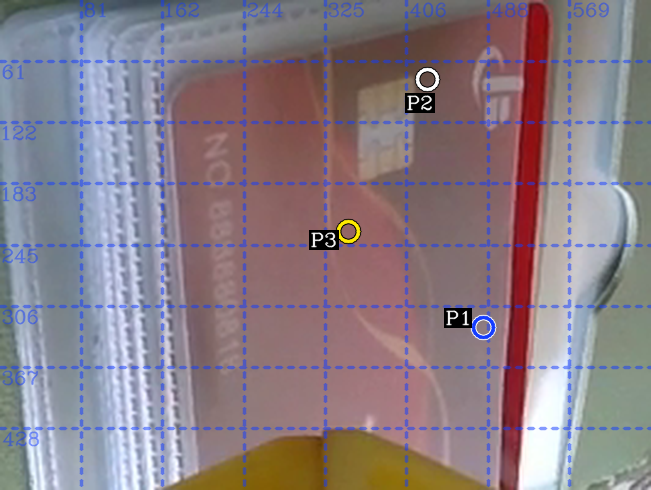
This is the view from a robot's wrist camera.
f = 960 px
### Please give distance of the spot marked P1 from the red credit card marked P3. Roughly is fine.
About 34mm.

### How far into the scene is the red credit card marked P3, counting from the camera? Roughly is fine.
111mm, roughly.

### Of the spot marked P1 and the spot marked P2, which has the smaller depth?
The spot marked P2 is nearer the lens.

